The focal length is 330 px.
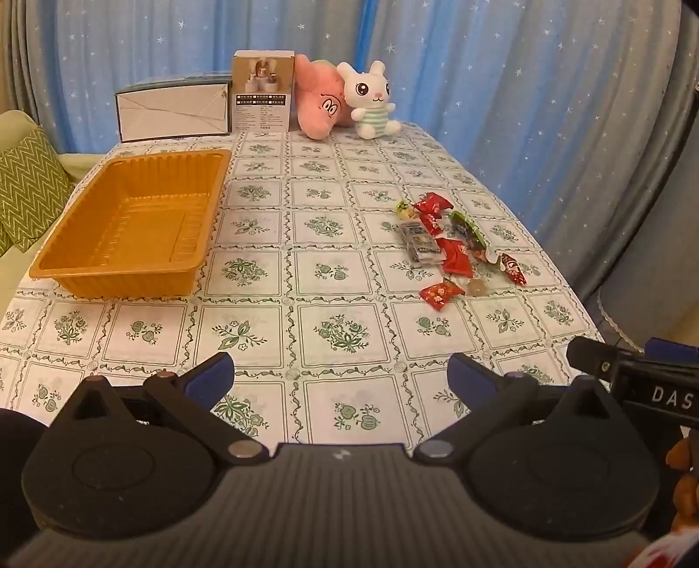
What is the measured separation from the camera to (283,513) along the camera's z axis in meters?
0.042

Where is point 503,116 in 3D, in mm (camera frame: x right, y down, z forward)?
(510, -506, 850)

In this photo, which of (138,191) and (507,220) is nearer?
(138,191)

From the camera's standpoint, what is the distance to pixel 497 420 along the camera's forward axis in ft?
0.221

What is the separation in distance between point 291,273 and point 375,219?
16.7cm

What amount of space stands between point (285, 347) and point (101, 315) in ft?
0.691

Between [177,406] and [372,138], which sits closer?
[177,406]

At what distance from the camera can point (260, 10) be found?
2.255 ft

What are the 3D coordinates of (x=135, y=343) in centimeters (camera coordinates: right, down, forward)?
(-20.3, 6.6, 27.2)

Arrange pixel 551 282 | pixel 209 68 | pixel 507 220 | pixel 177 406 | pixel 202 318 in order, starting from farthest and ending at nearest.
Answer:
pixel 209 68 > pixel 507 220 > pixel 551 282 > pixel 202 318 > pixel 177 406

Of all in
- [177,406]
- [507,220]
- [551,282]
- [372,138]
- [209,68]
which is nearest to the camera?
[177,406]

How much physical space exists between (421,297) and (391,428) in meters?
0.164

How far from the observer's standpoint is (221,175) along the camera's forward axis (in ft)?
1.274

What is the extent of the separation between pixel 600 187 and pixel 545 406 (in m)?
1.263

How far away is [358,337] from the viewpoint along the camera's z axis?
1.046 ft

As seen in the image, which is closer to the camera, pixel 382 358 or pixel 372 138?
pixel 382 358

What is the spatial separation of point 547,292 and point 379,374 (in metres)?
0.295

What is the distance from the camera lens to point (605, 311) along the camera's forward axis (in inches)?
39.02

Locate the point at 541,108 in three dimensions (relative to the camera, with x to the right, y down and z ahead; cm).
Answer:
(65.1, -54.6, 80.9)

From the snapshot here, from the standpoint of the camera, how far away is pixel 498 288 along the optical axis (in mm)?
399

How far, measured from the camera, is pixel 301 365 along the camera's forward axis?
28.9 cm

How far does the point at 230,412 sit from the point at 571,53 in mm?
1224

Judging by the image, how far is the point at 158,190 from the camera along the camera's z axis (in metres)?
0.446
